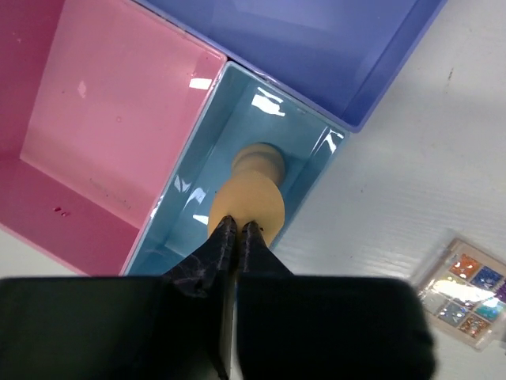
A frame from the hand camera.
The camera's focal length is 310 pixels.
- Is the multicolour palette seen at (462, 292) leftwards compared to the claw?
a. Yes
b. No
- b.
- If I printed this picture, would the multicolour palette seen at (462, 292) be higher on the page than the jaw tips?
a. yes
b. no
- b.
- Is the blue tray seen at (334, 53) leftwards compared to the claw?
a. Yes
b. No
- b.
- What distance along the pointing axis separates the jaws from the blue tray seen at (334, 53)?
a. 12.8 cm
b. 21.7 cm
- a.
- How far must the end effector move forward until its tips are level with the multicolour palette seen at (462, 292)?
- 1.4 cm
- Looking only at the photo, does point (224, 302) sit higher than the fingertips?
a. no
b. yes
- a.
